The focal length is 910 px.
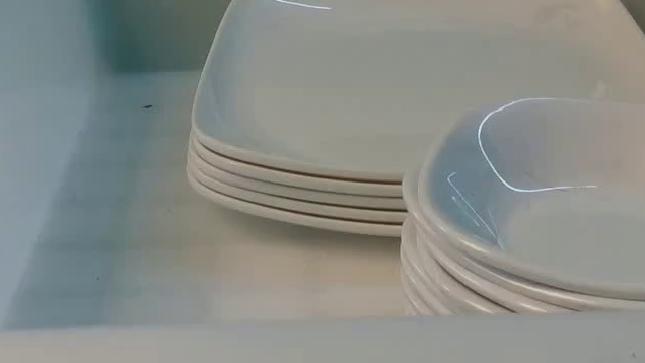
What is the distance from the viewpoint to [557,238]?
0.30 meters

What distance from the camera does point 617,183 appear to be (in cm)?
33.0

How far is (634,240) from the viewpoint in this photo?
29.8cm

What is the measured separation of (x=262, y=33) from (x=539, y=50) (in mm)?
153

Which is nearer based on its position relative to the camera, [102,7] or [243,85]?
[243,85]

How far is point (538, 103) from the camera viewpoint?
0.35m

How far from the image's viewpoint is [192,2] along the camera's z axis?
608 mm

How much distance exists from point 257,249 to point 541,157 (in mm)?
148

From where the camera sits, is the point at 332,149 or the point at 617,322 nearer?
the point at 617,322

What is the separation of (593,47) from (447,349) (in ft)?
1.30

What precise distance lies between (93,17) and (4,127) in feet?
0.59

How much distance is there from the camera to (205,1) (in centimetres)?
60.8

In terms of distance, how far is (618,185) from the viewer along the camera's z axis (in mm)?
329

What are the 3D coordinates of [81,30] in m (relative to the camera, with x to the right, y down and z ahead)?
(-0.149, -0.093, 0.568)

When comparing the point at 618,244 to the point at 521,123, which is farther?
the point at 521,123

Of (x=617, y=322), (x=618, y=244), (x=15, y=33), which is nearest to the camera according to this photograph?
(x=617, y=322)

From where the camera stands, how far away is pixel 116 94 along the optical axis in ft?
1.93

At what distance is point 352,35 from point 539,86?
0.368 feet

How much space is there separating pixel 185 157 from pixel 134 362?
368mm

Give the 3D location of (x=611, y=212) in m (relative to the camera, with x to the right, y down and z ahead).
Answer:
(0.097, 0.011, 0.314)

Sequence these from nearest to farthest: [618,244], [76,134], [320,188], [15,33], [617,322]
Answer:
[617,322] < [618,244] < [320,188] < [15,33] < [76,134]

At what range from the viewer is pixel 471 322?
155 millimetres

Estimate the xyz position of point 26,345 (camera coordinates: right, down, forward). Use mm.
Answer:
(-50, 28, 153)
